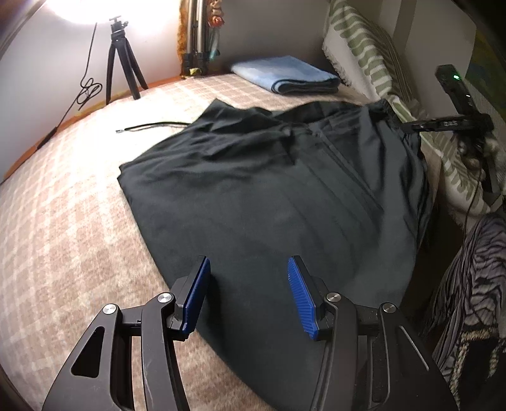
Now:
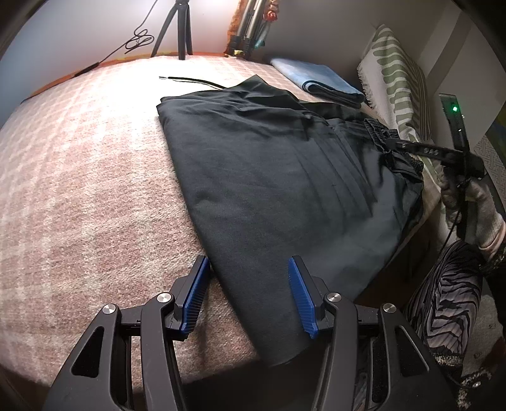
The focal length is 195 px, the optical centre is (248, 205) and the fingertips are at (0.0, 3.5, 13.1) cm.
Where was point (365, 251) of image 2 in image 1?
[380, 288]
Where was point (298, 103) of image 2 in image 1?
[272, 118]
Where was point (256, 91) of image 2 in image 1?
[220, 119]
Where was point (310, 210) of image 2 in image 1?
[313, 262]
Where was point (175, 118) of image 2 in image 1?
[137, 196]
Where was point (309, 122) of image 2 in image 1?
[289, 139]
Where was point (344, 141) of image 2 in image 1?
[334, 149]
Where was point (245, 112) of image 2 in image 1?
[213, 155]
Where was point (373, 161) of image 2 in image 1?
[371, 161]
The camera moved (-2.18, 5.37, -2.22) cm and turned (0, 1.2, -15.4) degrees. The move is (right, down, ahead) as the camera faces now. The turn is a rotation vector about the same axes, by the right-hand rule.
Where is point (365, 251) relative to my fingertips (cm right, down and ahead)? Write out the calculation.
In image 1: (380, 288)
Lens distortion: too large to triangulate
Depth ≈ 15.5 cm
Right of the camera ≈ 10.9 cm
Down from the camera ≈ 4.3 cm
Offset = (right, down, depth) - fingertips = (10.9, 4.3, 15.5) - (0.0, 3.5, 13.1) = (10.9, 0.8, 2.4) cm
Is that point where the fingertips would close? no
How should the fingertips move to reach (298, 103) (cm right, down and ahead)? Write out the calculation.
In image 1: (272, 118)
Lens distortion: too large to triangulate
Depth ≈ 26.0 cm
Right of the camera ≈ 7.6 cm
Down from the camera ≈ -15.5 cm
Offset = (right, down, depth) - fingertips = (7.6, -15.5, 26.0) - (0.0, 3.5, 13.1) = (7.6, -19.0, 12.9) cm
Is that point where the fingertips would close? no
